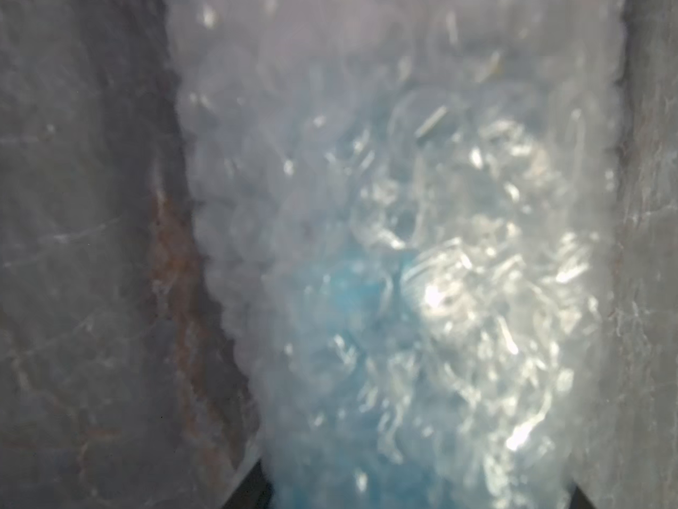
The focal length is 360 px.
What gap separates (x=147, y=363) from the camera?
4.12 inches

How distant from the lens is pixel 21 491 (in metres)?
0.105

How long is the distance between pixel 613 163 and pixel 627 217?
0.022 meters

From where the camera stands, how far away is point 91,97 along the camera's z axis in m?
0.094

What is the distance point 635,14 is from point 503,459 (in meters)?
0.150

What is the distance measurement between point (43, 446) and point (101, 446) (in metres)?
0.012

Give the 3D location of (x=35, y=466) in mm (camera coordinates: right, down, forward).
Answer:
(-75, 50, 104)

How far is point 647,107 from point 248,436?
0.582 ft

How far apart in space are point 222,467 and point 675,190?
7.59 inches

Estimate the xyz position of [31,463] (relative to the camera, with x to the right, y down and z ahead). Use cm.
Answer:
(-7.6, 4.9, 10.4)

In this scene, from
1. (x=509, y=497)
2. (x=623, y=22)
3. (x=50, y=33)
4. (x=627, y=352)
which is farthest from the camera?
(x=627, y=352)

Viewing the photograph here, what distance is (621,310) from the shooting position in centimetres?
13.2

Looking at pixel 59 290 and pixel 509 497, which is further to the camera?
pixel 59 290

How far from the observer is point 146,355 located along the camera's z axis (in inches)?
4.10

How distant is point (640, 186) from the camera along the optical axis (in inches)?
4.90

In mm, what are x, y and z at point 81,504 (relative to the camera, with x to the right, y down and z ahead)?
(-67, 62, 108)

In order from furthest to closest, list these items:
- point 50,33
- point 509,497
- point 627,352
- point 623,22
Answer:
point 627,352 > point 623,22 > point 50,33 > point 509,497

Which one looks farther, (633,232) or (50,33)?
(633,232)

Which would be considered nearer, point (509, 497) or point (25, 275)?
point (509, 497)

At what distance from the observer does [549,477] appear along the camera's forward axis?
6.1 centimetres

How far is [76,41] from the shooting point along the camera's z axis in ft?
0.301

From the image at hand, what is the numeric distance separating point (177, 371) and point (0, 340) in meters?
0.038

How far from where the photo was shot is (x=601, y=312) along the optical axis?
13.0 centimetres
